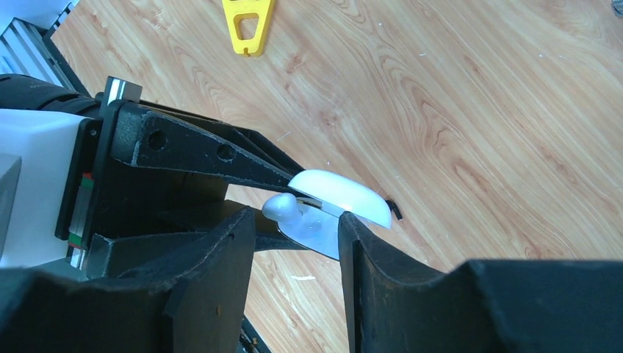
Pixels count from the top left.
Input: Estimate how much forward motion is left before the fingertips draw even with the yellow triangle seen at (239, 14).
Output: Still 35 cm.
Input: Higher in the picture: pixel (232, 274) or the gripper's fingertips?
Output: In the picture, the gripper's fingertips appear higher than pixel (232, 274).
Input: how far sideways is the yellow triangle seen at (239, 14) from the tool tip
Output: Maybe 9 cm to the left.
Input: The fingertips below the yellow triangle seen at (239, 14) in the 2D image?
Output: Yes.
